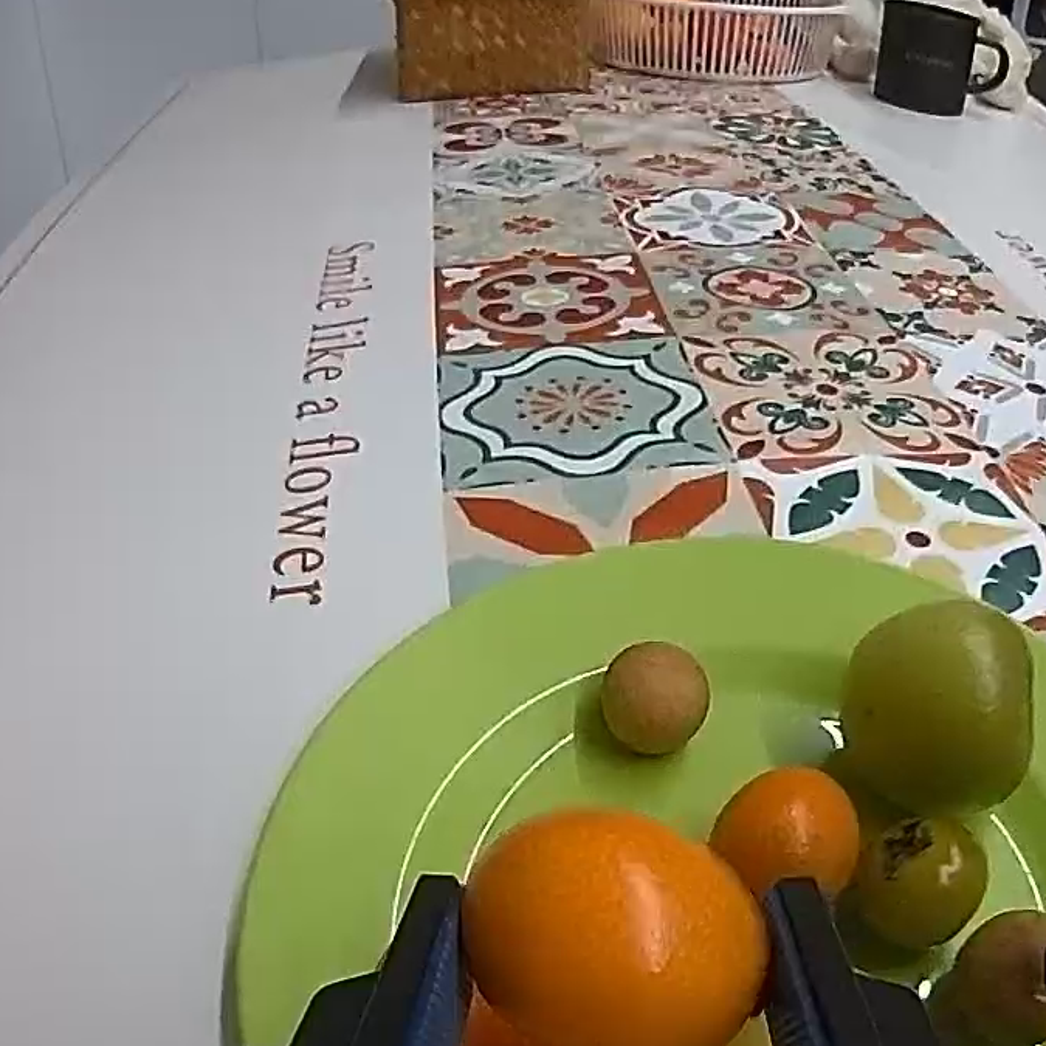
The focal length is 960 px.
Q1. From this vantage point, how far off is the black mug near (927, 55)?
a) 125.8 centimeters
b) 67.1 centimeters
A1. b) 67.1 centimeters

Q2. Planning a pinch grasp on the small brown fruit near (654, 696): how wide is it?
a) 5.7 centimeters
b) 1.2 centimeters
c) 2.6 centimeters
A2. c) 2.6 centimeters

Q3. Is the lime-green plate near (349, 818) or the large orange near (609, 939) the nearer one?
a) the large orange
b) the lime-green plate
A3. a) the large orange

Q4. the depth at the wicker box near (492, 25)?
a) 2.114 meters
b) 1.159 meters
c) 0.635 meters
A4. c) 0.635 meters

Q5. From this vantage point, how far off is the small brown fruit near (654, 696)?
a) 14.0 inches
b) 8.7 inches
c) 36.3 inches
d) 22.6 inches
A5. b) 8.7 inches

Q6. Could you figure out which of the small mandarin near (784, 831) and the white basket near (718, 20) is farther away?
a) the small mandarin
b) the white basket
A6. b) the white basket

